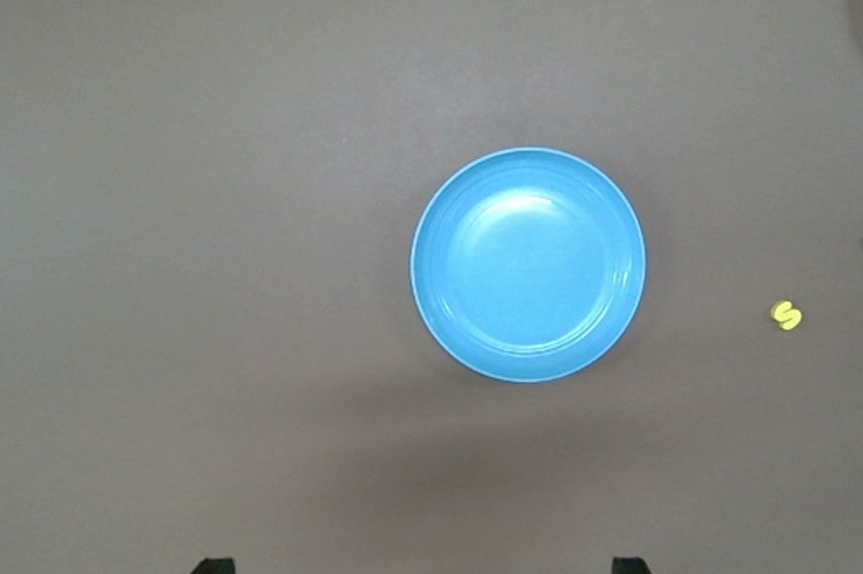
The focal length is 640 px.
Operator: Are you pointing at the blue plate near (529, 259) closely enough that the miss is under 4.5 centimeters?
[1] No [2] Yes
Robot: 1
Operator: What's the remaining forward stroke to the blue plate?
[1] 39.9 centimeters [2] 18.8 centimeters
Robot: 1
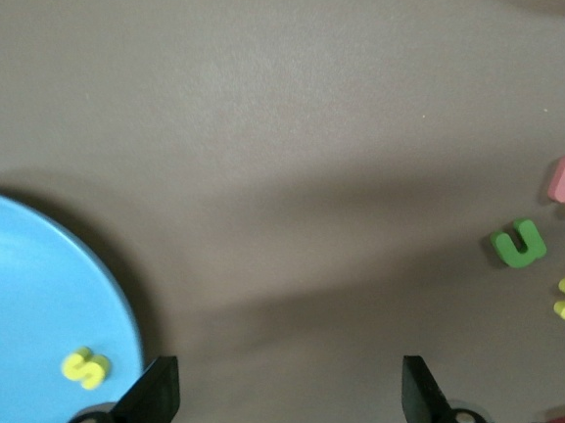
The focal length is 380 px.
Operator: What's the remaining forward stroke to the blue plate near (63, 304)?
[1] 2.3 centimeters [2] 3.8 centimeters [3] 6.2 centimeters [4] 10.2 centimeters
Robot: 3
